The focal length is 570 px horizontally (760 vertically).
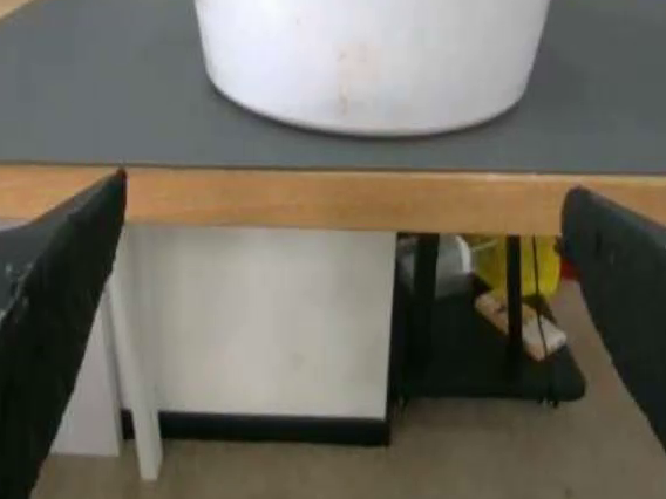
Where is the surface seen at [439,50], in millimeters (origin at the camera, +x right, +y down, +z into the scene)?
(51, -71, 272)

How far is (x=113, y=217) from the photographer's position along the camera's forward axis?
0.124 metres

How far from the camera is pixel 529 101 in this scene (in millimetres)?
342

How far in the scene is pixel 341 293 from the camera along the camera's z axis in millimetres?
1110

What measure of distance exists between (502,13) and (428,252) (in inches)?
39.68

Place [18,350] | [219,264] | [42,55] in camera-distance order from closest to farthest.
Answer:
[18,350] < [42,55] < [219,264]

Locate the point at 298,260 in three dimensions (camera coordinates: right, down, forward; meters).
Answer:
(-0.064, 0.013, 1.083)

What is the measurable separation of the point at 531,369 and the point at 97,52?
118.4cm

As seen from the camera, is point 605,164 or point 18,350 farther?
point 605,164

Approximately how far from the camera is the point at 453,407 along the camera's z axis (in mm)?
1338

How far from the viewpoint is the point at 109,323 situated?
1081 mm

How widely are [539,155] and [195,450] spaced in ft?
3.481

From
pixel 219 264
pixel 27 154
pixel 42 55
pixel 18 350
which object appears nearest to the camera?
pixel 18 350

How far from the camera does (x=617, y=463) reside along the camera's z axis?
1.249m

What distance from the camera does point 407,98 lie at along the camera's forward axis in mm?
282

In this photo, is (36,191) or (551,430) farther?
(551,430)

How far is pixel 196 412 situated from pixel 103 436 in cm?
19.2

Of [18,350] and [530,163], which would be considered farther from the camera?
[530,163]

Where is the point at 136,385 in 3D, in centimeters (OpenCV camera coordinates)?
(-37.9, 19.7, 110.1)

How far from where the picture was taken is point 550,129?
1.029 ft

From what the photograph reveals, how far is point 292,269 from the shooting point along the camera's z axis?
1089mm

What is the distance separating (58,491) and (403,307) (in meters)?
0.782

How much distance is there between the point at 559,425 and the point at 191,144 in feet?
4.011
